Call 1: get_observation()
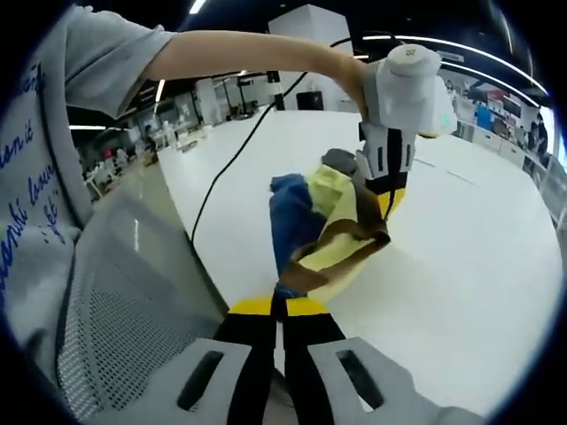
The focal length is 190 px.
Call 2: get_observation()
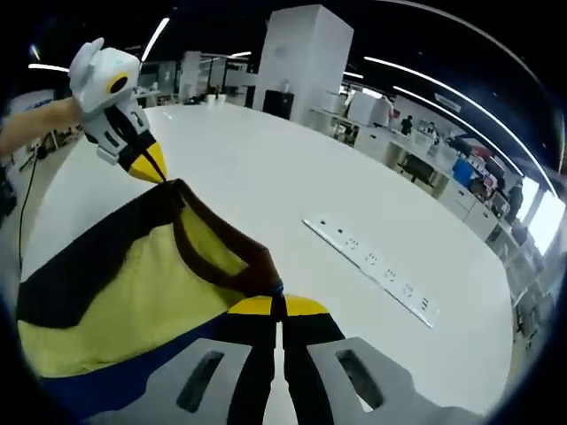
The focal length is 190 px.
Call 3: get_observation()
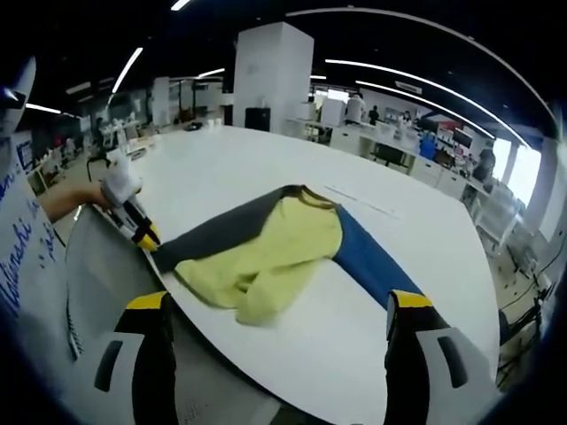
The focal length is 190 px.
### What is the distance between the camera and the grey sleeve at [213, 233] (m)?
0.394 metres.

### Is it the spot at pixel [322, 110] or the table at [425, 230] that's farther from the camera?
The spot at pixel [322, 110].

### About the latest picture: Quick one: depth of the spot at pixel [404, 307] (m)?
0.078 metres.

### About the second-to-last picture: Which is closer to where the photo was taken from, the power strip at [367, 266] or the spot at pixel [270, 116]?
The power strip at [367, 266].

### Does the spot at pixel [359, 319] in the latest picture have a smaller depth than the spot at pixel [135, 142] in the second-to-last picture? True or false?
False.

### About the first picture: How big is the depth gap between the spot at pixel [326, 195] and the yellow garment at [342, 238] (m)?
0.101 metres.

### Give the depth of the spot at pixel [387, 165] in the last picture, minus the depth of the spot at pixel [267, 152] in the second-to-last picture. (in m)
2.326 metres.

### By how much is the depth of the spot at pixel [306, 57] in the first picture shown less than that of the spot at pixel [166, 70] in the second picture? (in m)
3.788 metres.

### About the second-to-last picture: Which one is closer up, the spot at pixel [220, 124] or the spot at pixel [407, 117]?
The spot at pixel [220, 124].

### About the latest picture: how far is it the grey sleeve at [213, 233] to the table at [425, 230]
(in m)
0.629 metres.

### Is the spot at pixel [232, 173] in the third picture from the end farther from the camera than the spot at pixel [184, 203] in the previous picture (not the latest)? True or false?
True.

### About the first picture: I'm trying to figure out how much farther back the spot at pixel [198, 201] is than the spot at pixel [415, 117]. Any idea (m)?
0.326 metres.

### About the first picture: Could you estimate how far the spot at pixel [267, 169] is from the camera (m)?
0.500 metres.

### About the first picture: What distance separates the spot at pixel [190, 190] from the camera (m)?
0.492 metres.

